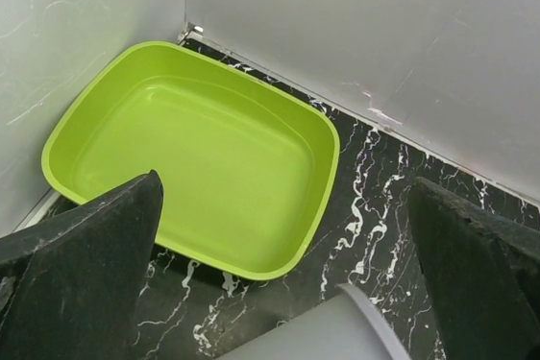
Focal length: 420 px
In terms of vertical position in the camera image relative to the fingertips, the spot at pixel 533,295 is further down.
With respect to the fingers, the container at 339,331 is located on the right.
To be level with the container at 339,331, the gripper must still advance 0.5 cm.
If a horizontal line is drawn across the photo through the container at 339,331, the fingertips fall above it.
